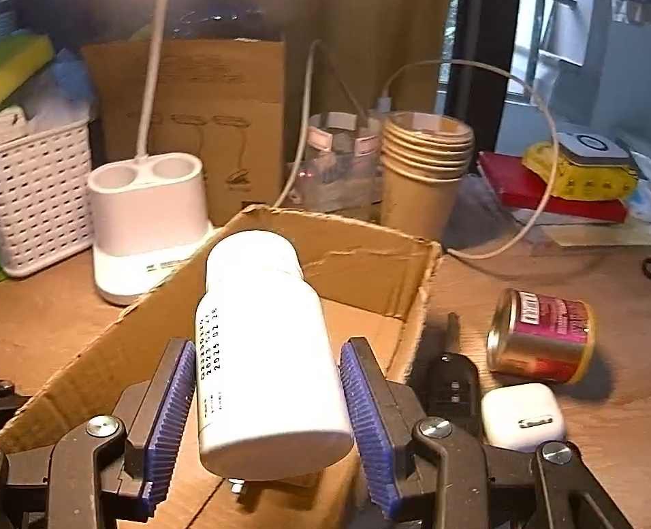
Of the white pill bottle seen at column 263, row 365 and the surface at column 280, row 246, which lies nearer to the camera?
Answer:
That's the white pill bottle seen at column 263, row 365.
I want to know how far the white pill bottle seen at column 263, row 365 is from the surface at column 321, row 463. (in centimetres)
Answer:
approx 3.5 centimetres
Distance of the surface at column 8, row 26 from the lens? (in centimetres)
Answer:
I'd estimate 31.7 centimetres.
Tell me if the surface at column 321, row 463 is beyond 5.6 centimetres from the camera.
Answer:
Yes.
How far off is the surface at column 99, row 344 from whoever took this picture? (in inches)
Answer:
Its depth is about 6.7 inches.
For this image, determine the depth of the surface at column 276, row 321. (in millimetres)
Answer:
About 116 millimetres from the camera.
